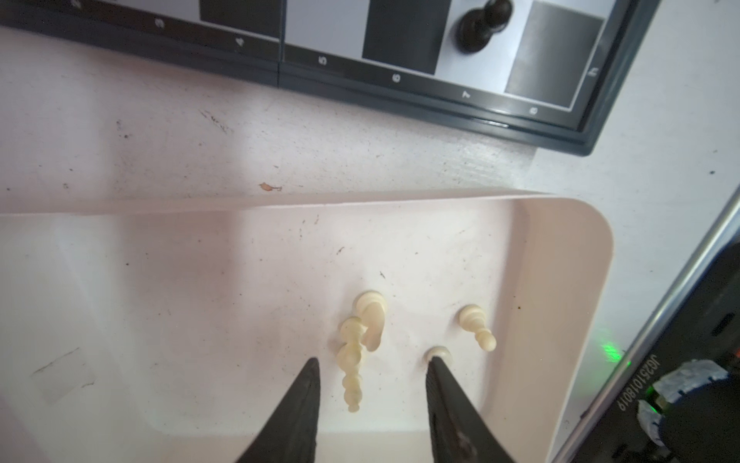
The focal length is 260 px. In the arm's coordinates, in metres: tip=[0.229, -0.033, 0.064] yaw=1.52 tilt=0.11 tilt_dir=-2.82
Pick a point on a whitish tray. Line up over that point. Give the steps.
Whitish tray: at (201, 299)
Where the gripper would land: (373, 286)
Error right in the picture ≈ -0.100 m
Error up in the picture ≈ -0.008 m
Picture right, in the arm's axes = (cos(yaw), sin(yaw)) = (cos(1.52), sin(1.52)) = (0.051, 0.999)
Picture up, in the arm's axes = (-sin(yaw), cos(yaw)) = (-0.999, 0.051)
Move = error right × picture right + error up × picture up = -0.100 × (0.051, 0.999) + (-0.008) × (-0.999, 0.051) = (0.003, -0.100) m
Goal = tip + move = (0.229, -0.033) + (0.003, -0.100) = (0.232, -0.133) m
Distance to move = √(0.003² + (-0.100)²) = 0.100 m
Lined up before the move (within 0.02 m)? 0.100 ≥ 0.02, so no
